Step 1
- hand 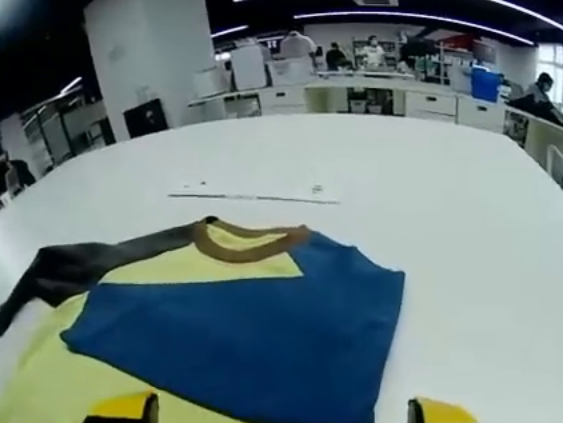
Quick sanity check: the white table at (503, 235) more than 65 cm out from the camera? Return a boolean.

False

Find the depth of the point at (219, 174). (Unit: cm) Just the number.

51.9

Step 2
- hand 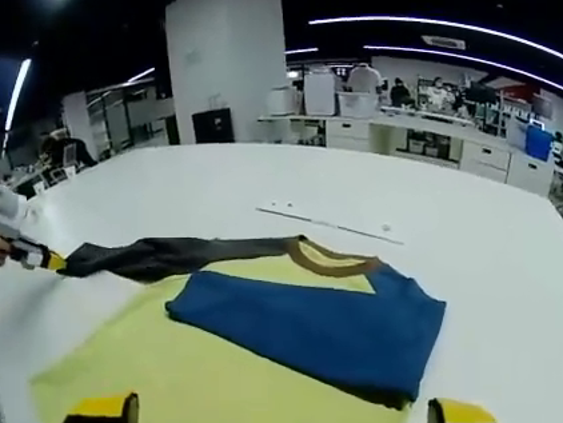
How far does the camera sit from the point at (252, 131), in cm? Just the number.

300.3

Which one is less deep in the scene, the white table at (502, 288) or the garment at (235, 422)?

garment

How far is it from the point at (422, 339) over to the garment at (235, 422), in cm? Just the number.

19.5

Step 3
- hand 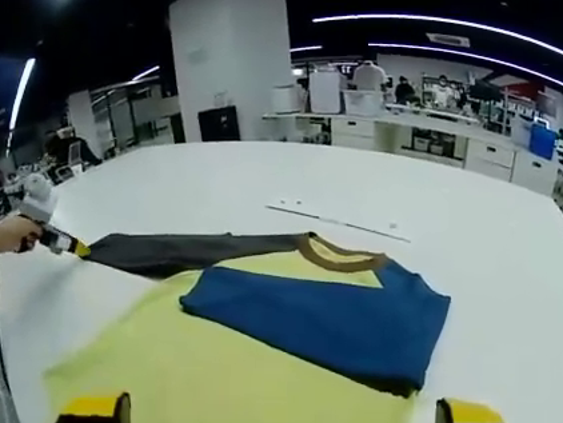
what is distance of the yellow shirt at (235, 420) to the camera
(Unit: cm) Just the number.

18.2

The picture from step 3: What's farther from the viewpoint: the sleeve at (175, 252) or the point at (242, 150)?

point at (242, 150)

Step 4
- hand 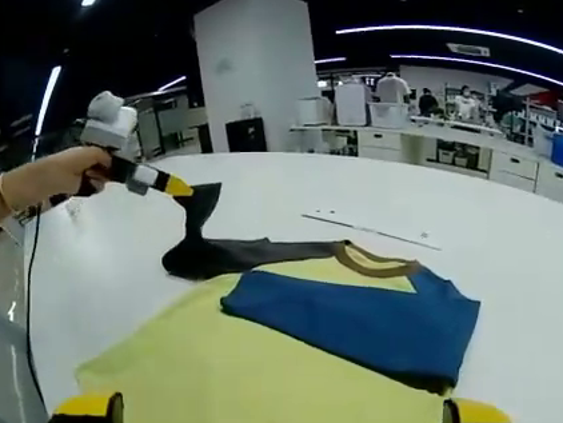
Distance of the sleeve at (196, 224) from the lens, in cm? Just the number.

40.1

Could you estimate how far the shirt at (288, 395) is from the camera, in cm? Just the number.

21.1

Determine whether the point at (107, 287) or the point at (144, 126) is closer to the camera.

point at (107, 287)

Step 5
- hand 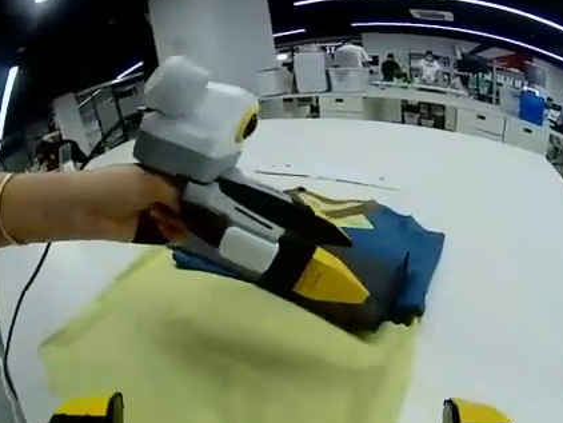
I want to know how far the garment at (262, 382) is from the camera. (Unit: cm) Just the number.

17.7

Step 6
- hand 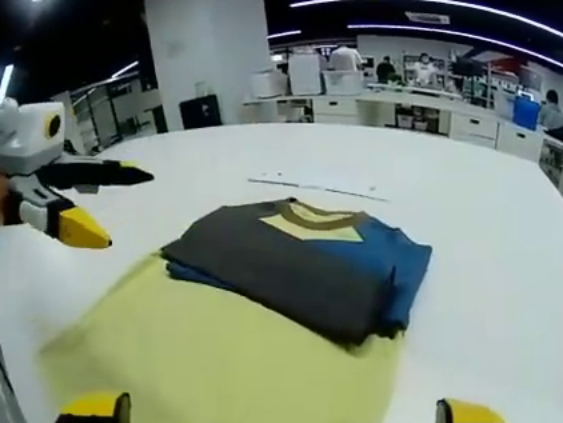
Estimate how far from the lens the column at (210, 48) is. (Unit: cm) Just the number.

251.8

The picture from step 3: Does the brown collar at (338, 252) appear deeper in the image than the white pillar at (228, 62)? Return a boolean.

False

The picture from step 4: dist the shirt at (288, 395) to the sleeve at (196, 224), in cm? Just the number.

27.2

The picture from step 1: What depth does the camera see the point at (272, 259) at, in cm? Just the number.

26.9

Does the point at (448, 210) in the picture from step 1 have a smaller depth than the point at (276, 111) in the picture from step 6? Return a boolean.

True

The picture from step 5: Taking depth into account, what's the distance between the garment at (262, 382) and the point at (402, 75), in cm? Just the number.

622.5

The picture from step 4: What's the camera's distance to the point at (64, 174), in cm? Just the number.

26.8

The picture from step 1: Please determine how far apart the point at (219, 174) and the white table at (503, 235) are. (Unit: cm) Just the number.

47.0

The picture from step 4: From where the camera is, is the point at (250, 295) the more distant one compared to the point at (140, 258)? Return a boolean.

False

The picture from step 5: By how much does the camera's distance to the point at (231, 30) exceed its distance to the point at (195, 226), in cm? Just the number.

244.9

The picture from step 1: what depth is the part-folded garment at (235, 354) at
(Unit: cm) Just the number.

17.9

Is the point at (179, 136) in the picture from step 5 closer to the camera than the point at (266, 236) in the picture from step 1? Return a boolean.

True

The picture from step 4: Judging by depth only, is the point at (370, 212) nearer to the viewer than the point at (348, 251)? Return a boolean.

False

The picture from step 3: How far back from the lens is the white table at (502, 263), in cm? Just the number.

35.6

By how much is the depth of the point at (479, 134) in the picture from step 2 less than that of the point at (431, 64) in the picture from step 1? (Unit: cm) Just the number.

209.4

